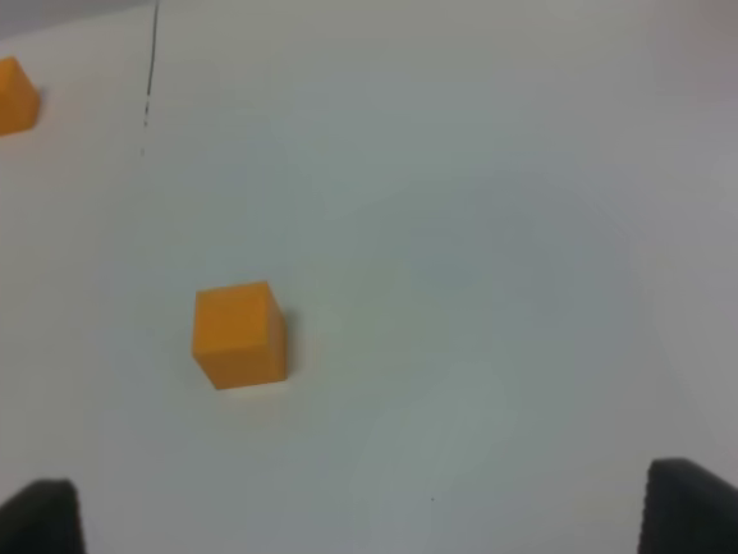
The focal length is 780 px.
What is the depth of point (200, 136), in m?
0.489
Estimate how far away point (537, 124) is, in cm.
44.7
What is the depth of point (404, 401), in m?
0.353
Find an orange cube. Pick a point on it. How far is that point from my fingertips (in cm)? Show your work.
Where the fingertips would meet: at (347, 502), depth ≈ 12.0 cm
Orange cube: at (239, 329), depth ≈ 34.8 cm
Ahead = object depth − fingertip depth = 34.8 − 12.0 = 22.8 cm
Right of the fingertips ≈ -4.4 cm
Down from the fingertips ≈ -2.0 cm
Distance = √(ahead² + right² + down²) = √(22.8² + (-4.4)² + (-2.0)²) = 23.3 cm
